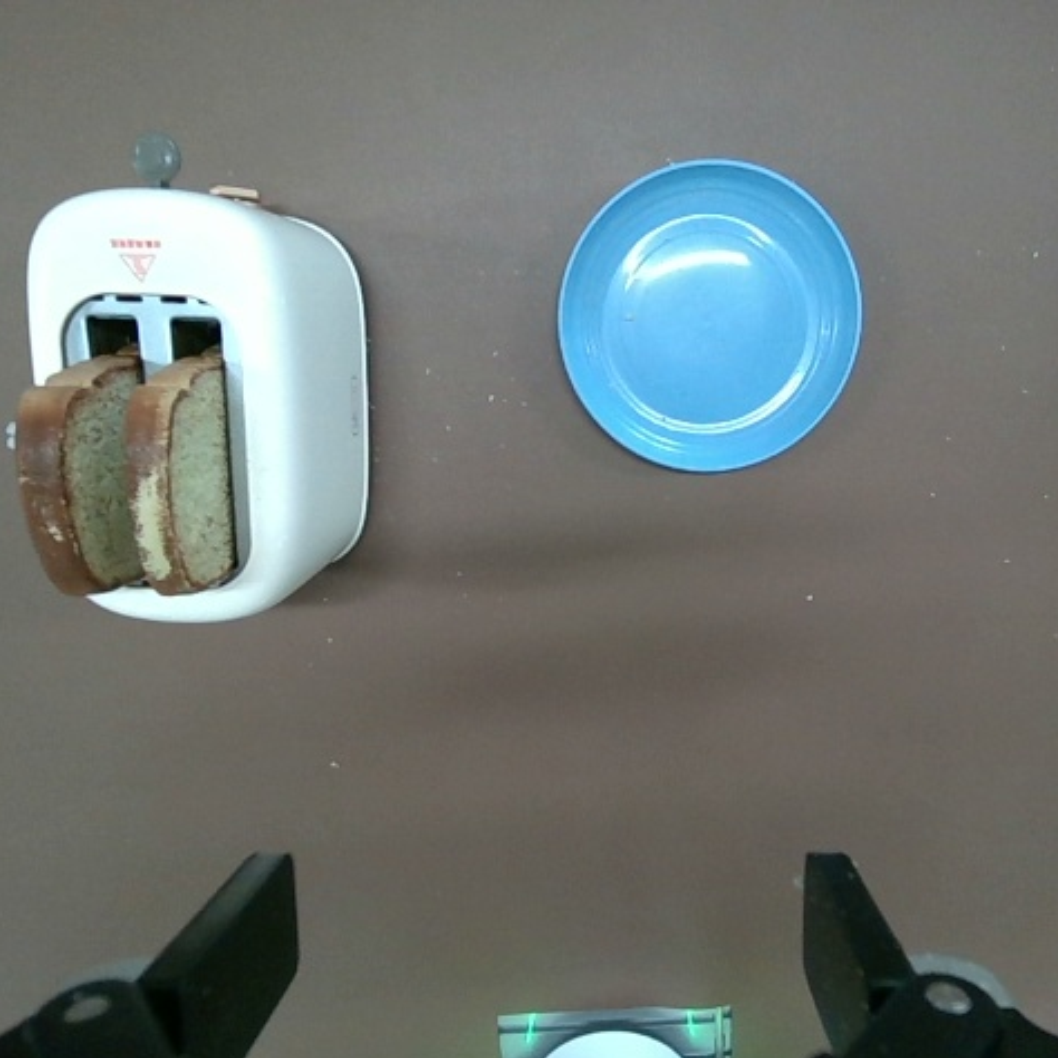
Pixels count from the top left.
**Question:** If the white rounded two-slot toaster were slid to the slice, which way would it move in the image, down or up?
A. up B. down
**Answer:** B

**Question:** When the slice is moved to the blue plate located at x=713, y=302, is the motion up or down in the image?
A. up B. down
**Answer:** A

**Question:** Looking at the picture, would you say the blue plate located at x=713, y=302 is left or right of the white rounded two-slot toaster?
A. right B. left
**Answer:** A

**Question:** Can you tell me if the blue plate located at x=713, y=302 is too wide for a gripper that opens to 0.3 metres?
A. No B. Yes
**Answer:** A

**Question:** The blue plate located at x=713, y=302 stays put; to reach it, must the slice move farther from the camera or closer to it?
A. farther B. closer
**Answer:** A

